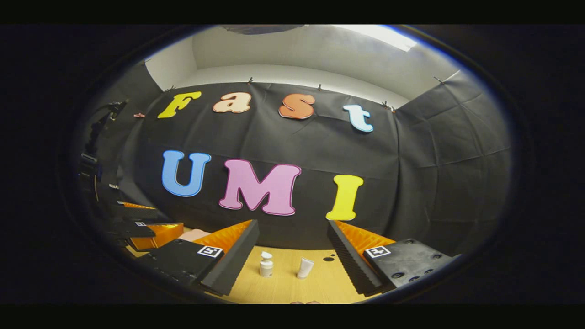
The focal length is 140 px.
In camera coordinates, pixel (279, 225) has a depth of 0.644 m.
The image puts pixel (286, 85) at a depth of 0.699 m.
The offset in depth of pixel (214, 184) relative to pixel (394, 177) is -0.096 m.
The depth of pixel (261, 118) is 0.644 m.
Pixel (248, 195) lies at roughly 0.620 m from the camera.
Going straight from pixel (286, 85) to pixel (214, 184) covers 0.804 m.
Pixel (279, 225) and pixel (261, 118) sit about 0.621 m from each other.
